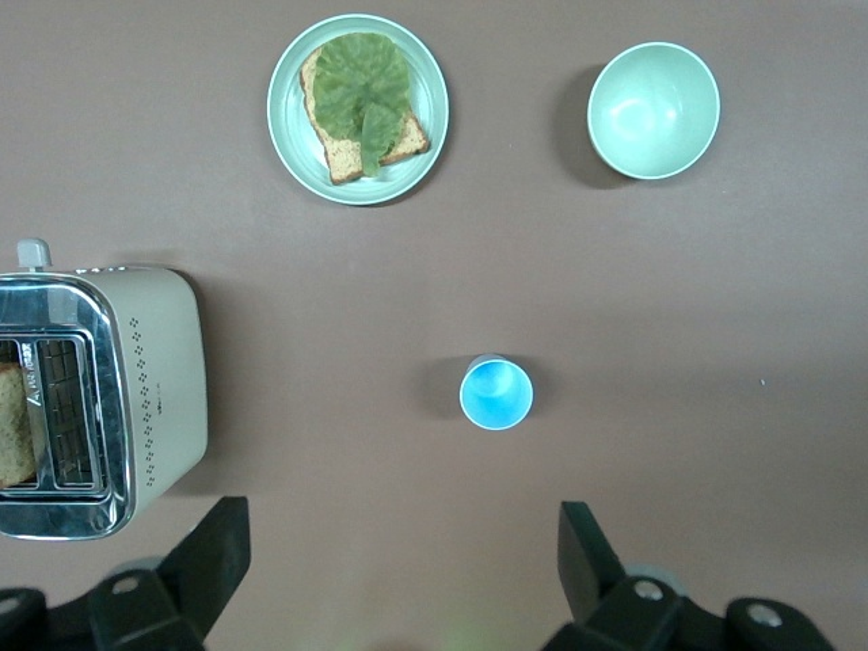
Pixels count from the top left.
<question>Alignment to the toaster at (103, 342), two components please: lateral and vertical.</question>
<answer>left by 28.4 centimetres, then up by 2.6 centimetres</answer>
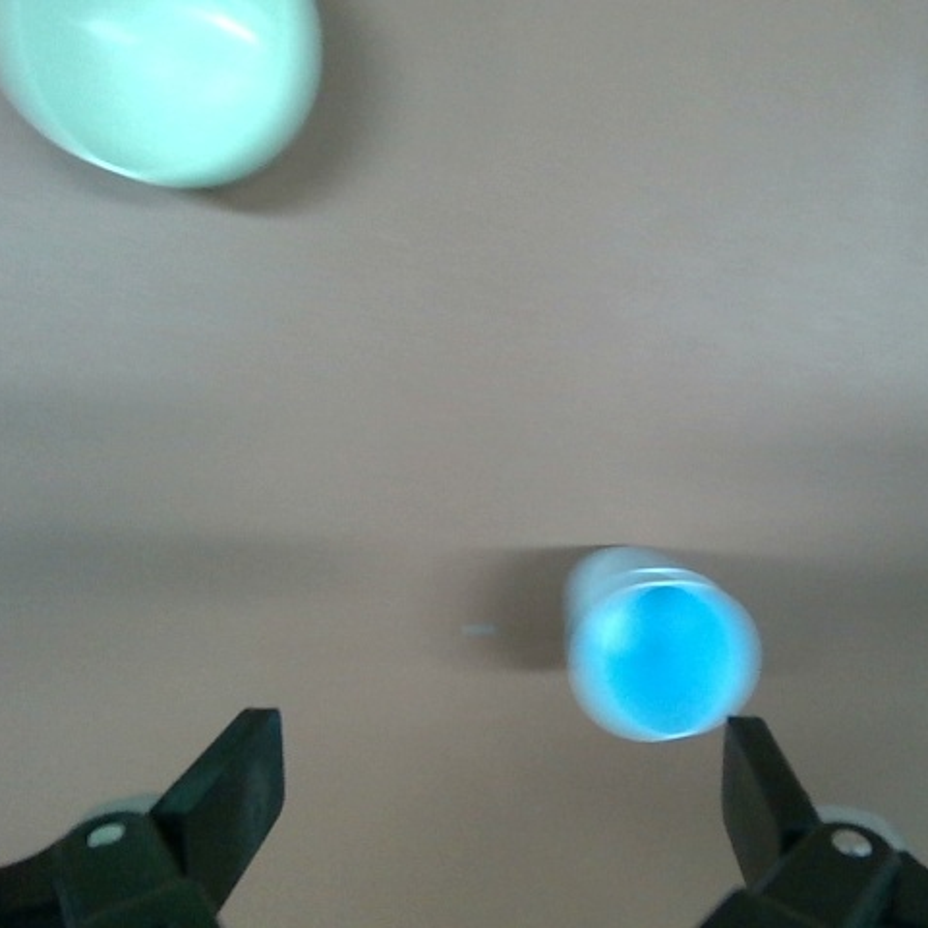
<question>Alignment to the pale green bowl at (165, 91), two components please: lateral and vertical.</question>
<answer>left by 18.6 centimetres, then up by 23.6 centimetres</answer>
